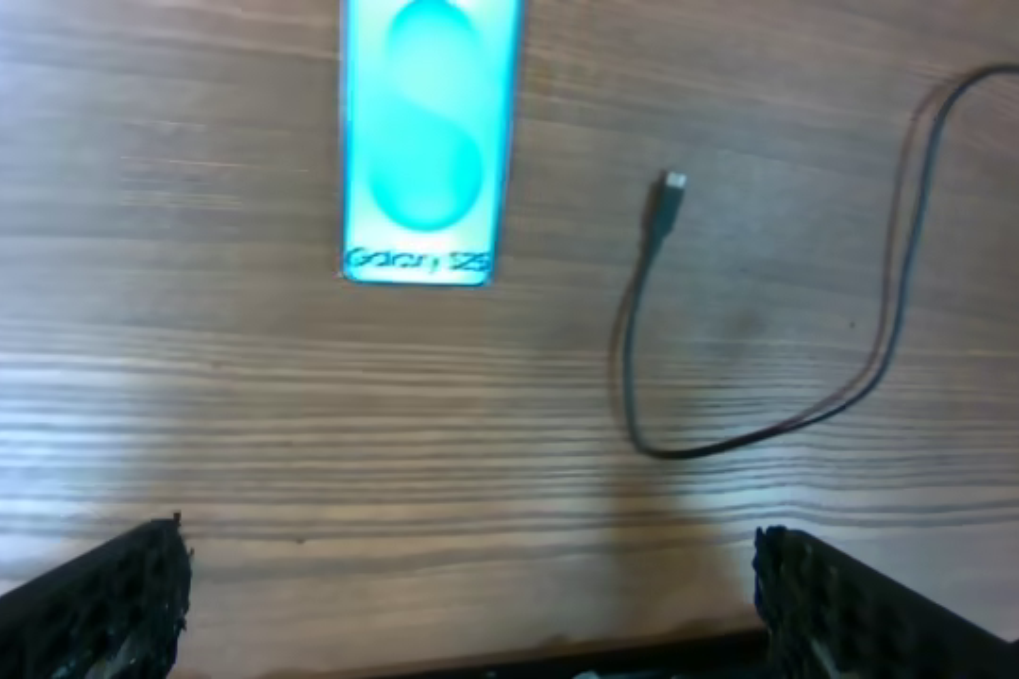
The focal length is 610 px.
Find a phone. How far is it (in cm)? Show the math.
Position in the image: (431, 48)
Endpoints: (344, 139), (508, 143)
Size in pixels = sqrt((508 - 344)^2 + (143 - 139)^2) = 164 px
Actual size ≈ 7.1 cm
Depth = focal length * actual size / size in pixels = 610 * 7.1 / 164 = 26.4 cm
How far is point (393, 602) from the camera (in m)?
0.362
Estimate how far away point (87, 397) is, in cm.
27.8
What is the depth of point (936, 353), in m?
0.386
